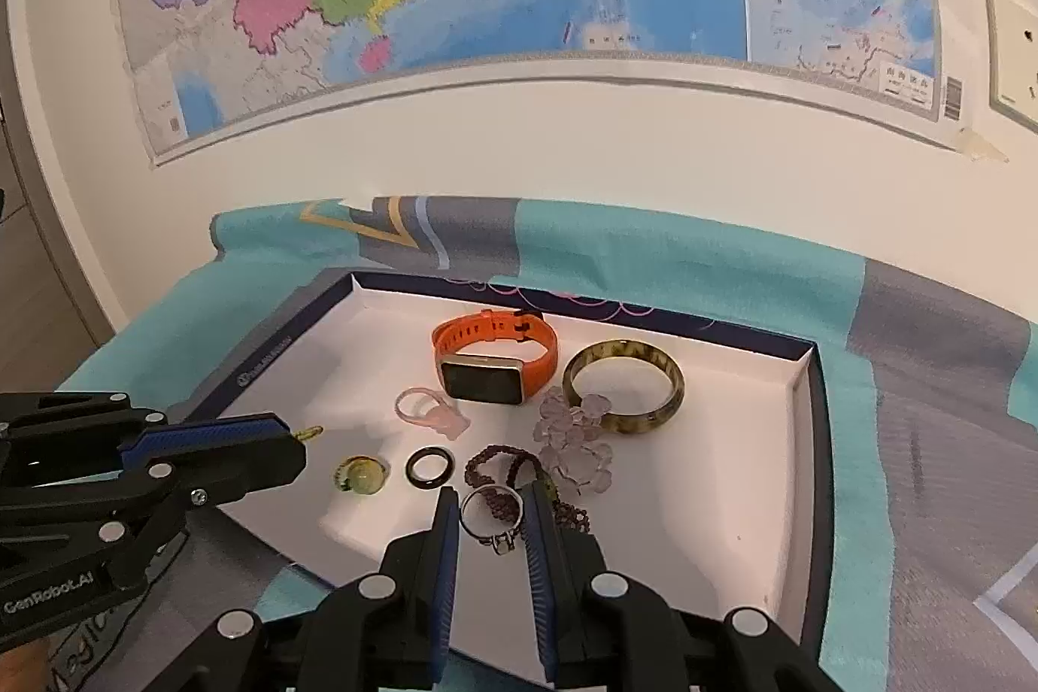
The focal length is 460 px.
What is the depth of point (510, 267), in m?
0.353
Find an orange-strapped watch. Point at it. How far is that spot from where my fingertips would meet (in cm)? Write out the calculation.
Where the fingertips would meet: at (492, 513), depth ≈ 12.9 cm
Orange-strapped watch: at (467, 377), depth ≈ 22.7 cm
Forward = object depth - fingertip depth = 22.7 - 12.9 = 9.8 cm
Right of the fingertips ≈ -1.1 cm
Down from the fingertips ≈ -4.1 cm
Distance = √(forward² + right² + down²) = √(9.8² + (-1.1)² + (-4.1)²) = 10.7 cm
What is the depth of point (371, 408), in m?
0.244
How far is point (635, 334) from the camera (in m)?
0.238
